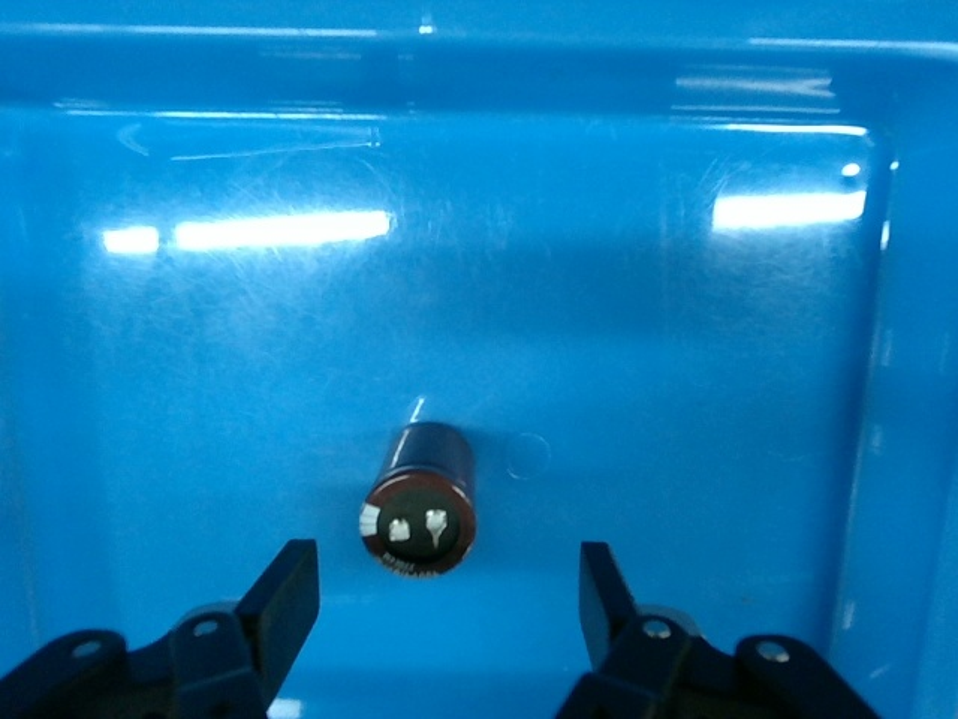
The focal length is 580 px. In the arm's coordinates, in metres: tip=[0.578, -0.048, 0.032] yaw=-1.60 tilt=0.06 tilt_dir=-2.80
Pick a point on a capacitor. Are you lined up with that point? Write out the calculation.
Capacitor: pixel (421, 502)
Spot straight below the gripper: (451, 533)
Offset right in the picture ~ -0.005 m
Offset up in the picture ~ 0.032 m
Picture right, in the arm's axes = (cos(yaw), sin(yaw)) = (cos(-1.60), sin(-1.60)) = (-0.029, -1.000)
Picture up, in the arm's axes = (-sin(yaw), cos(yaw)) = (1.000, -0.029)
Move = offset right * picture right + offset up * picture up = -0.005 * (-0.029, -1.000) + 0.032 * (1.000, -0.029) = (0.032, 0.004) m
Goal = tip + move = (0.578, -0.048) + (0.032, 0.004) = (0.610, -0.044) m
Length of the move = sqrt(0.032**2 + 0.004**2) = 0.032 m
Lined up (within 0.02 m)? 0.032 >= 0.02, so no
